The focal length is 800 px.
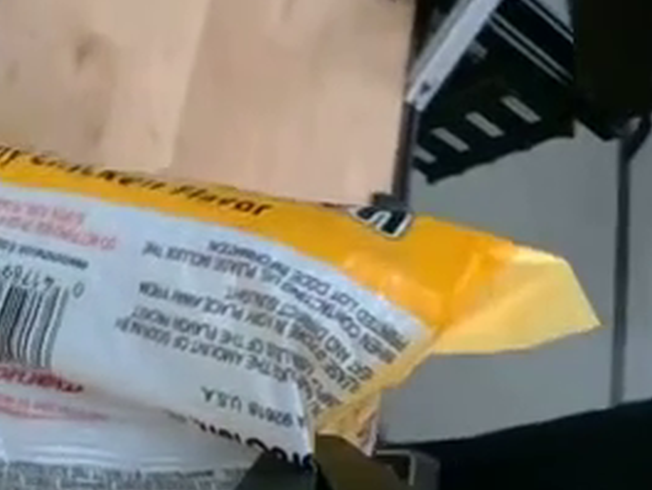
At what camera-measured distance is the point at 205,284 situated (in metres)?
0.11

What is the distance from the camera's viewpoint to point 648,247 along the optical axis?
273.8 cm

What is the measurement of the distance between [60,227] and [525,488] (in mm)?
1201

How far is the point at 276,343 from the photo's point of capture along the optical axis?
0.10 meters

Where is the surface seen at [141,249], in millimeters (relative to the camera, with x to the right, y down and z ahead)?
(-27, 1, 113)

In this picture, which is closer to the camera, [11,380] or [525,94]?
[11,380]

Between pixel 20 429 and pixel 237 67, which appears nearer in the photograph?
pixel 20 429

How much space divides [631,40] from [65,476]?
0.10 metres

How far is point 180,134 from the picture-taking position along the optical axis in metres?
0.51

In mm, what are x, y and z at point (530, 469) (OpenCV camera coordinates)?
(302, 337, 1212)

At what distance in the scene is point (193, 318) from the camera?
0.11m

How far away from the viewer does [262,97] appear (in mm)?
563

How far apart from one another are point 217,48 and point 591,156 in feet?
7.47

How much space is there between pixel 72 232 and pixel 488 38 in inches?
27.00

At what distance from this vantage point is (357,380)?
0.333ft

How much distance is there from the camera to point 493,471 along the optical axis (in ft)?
4.09

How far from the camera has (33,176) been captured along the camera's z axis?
0.394 ft

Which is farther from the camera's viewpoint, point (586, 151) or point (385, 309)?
point (586, 151)

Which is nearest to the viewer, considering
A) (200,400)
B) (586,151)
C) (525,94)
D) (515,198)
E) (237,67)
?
(200,400)

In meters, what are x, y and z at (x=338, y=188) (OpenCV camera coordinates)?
(0.007, -0.040, 0.592)

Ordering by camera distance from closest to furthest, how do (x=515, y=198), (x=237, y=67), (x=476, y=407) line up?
(x=237, y=67), (x=476, y=407), (x=515, y=198)

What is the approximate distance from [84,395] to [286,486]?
3.8 centimetres

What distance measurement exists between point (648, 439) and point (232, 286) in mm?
1167
